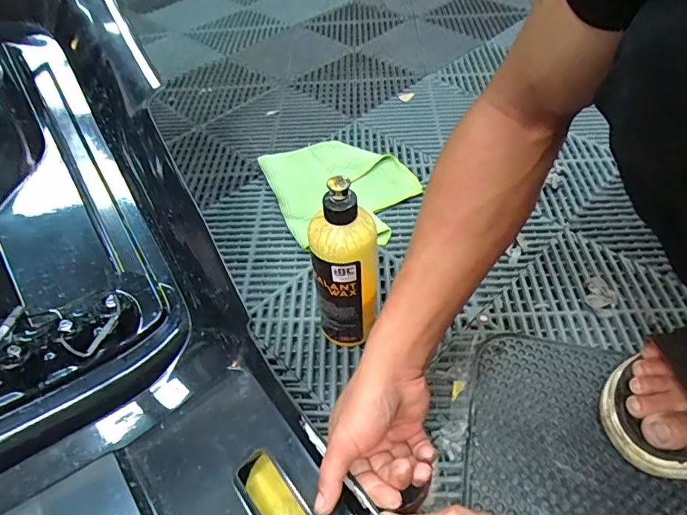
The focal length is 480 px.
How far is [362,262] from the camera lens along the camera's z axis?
42.9 cm

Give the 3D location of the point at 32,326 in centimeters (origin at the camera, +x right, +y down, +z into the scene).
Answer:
(-30.5, 6.8, 46.7)

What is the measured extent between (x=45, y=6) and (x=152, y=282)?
1.370 ft

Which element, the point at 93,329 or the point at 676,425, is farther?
the point at 93,329

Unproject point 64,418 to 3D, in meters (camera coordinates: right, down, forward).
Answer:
(-0.271, 0.156, 0.462)

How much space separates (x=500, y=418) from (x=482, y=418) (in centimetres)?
1.7

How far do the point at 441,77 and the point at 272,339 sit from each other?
614 millimetres

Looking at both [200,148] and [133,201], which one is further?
[200,148]

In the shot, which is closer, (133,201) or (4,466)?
(4,466)

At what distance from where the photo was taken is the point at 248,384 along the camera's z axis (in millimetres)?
470

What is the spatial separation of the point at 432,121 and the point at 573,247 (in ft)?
1.053

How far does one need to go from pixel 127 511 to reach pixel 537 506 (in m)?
0.345

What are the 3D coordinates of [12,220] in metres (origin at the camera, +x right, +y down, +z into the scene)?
(-0.357, -0.040, 0.514)

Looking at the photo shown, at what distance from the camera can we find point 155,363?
508mm

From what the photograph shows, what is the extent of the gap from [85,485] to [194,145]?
1.805ft

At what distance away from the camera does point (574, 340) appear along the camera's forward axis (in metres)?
0.527

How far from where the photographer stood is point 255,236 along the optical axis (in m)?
0.654

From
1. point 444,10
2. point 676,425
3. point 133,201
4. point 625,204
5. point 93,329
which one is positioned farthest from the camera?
point 444,10

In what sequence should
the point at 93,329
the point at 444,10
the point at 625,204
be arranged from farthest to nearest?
1. the point at 444,10
2. the point at 625,204
3. the point at 93,329

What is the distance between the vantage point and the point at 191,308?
1.714 feet

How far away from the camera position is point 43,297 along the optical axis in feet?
1.630

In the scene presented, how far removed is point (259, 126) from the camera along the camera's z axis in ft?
2.672

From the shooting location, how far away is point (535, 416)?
0.461 metres
